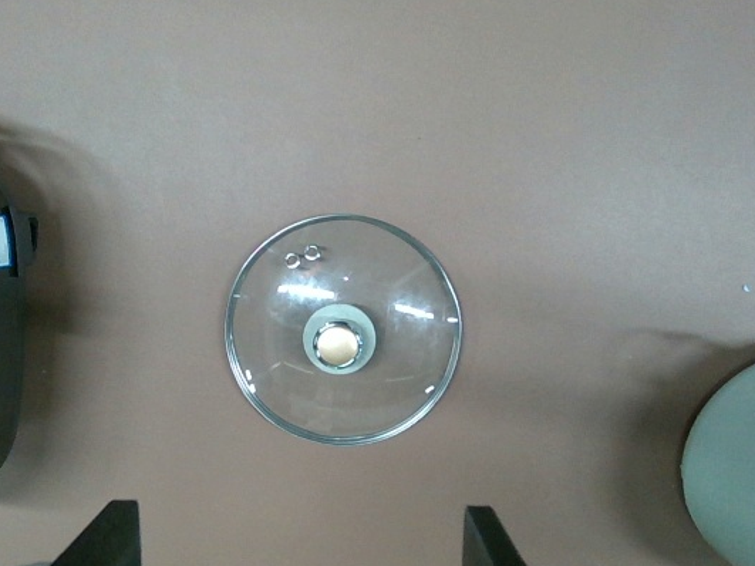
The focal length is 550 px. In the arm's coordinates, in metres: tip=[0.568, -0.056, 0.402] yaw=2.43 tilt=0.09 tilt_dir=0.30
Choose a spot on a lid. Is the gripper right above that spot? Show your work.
Lid: pixel (343, 320)
Going straight down, the gripper lands at: (343, 334)
Offset right in the picture ≈ -0.001 m
Offset up in the picture ≈ 0.011 m
Picture right, in the arm's axes = (cos(yaw), sin(yaw)) = (cos(2.43), sin(2.43)) = (-0.757, 0.653)
Picture up, in the arm's axes = (-sin(yaw), cos(yaw)) = (-0.653, -0.757)
Move = offset right × picture right + offset up × picture up = -0.001 × (-0.757, 0.653) + 0.011 × (-0.653, -0.757) = (-0.006, -0.009) m
Goal = tip + move = (0.568, -0.056) + (-0.006, -0.009) = (0.562, -0.065) m
Length of the move = √((-0.006)² + (-0.009)²) = 0.011 m
Lined up (within 0.02 m)? 0.011 < 0.02, so yes
